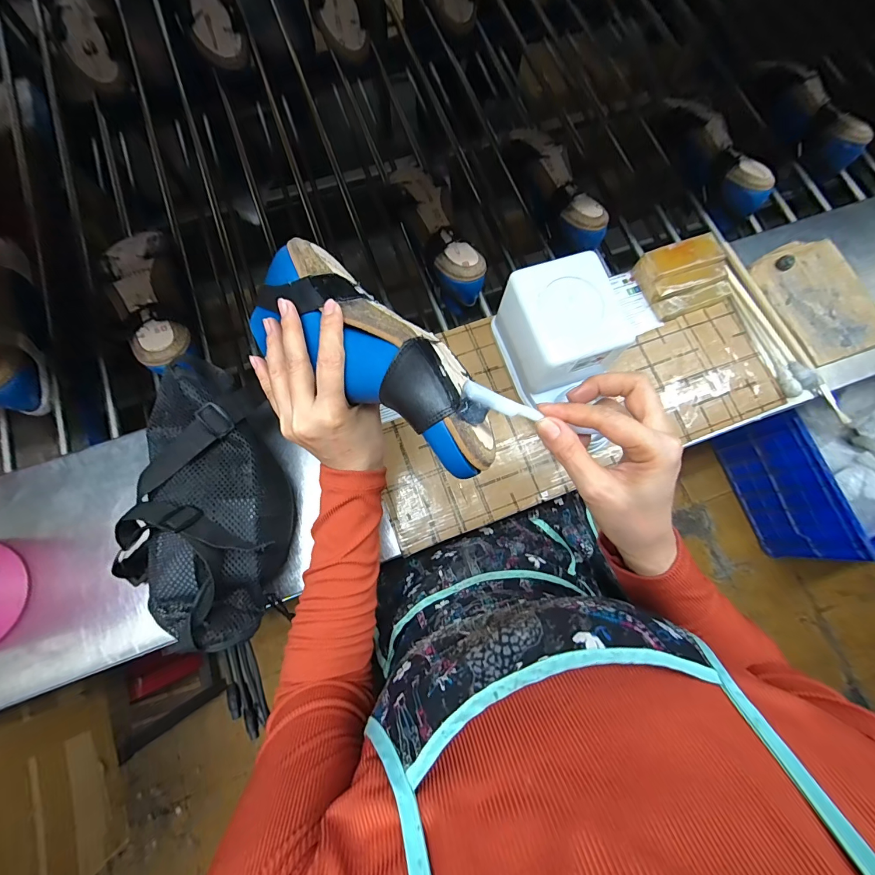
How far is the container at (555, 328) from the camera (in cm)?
42.5
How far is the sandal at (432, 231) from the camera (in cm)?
55.1
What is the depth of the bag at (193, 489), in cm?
37.7
